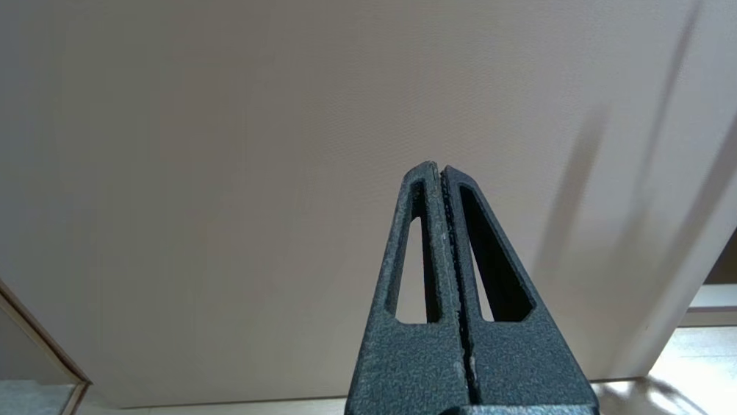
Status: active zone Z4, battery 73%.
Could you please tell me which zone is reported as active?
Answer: The active zone is Z4.
Give the depth of the point at (292, 110) relative to the camera. In m, please. Just the number.
Answer: 0.468
how far is it the spot at (162, 323) to the point at (292, 110)
In m, please. Just the number.
Answer: 0.403
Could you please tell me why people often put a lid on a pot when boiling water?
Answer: A lid holds in heat, so the water boils sooner and uses less energy.
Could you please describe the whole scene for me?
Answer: A dark, textured gripper with two tapered fingers points up into the view from the bottom, with its tips together. Behind it is a large, plain, pale beige surface with soft shadows towards the right. Wood-like edging shows at the lower left, and a bright area is visible at the lower right.
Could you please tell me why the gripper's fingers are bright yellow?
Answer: The gripper's fingers are actually dark grey or black, not bright yellow.
Quick sanity check: the spot at (217, 203) more than 0.4m out from the camera? Yes or no?
Answer: yes
From this vantage point, how far off is the spot at (489, 33) (m)? Just the number.
Answer: 0.415
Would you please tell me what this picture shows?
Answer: The picture shows a closed dark gripper with slotted fingers in front of a broad, plain, pale surface.
